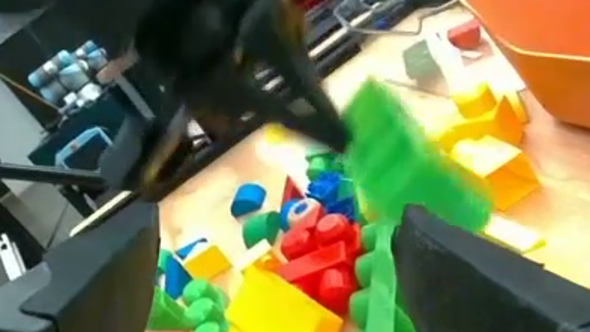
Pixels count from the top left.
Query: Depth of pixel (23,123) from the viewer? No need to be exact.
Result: 389 centimeters.
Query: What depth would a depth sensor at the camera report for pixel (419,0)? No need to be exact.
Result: 76 centimeters.
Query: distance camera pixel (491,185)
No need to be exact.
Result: 34 centimeters.
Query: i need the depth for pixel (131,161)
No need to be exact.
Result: 24 centimeters.
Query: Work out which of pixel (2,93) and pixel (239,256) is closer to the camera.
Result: Pixel (239,256).
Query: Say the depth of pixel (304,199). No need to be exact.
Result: 46 centimeters.
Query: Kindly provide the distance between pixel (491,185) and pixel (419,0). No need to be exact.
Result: 50 centimeters.
